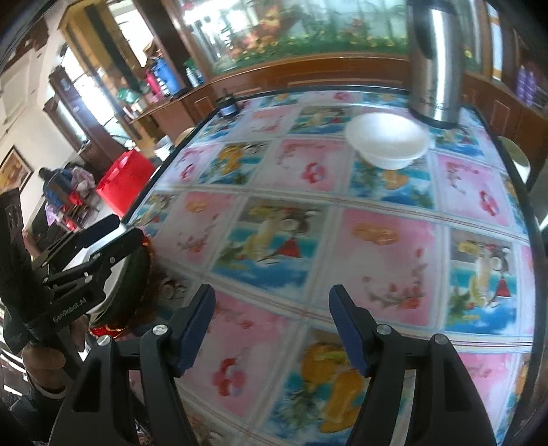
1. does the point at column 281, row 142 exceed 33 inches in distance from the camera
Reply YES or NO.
NO.
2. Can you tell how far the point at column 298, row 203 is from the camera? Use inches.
11.2 inches.
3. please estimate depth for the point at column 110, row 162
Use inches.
109.1 inches.
